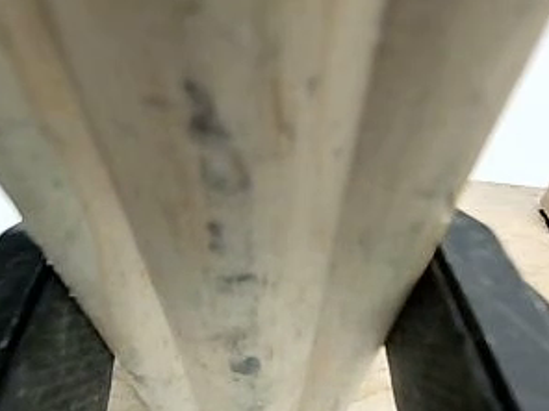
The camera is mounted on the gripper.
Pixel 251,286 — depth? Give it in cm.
6.1

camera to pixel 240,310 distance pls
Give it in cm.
6.4

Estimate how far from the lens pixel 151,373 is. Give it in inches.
3.1

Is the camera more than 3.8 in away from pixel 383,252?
No.

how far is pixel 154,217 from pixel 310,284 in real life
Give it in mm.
19

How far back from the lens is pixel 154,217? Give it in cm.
5.4

